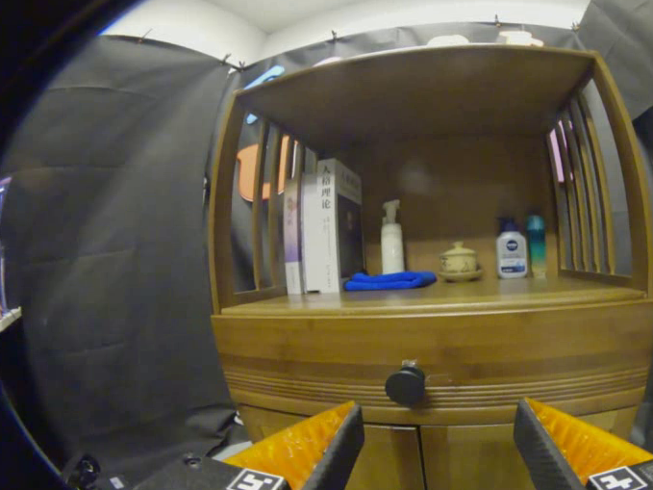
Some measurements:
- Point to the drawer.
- column 434, row 361
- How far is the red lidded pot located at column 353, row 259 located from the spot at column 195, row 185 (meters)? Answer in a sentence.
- I can't find the red lidded pot in this picture.
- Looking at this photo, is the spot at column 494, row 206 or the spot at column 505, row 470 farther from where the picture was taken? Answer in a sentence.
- Ranking the spot at column 494, row 206 and the spot at column 505, row 470 by depth, the farther comes out as the spot at column 494, row 206.
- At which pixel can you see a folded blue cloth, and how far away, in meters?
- column 389, row 281, 0.538 meters
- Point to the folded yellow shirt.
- There isn't a folded yellow shirt in this view.
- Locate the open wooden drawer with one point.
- There isn't an open wooden drawer in this view.
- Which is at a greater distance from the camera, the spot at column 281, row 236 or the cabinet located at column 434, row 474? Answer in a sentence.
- Between the cabinet located at column 434, row 474 and the spot at column 281, row 236, the one that lies farther from the camera is the spot at column 281, row 236.
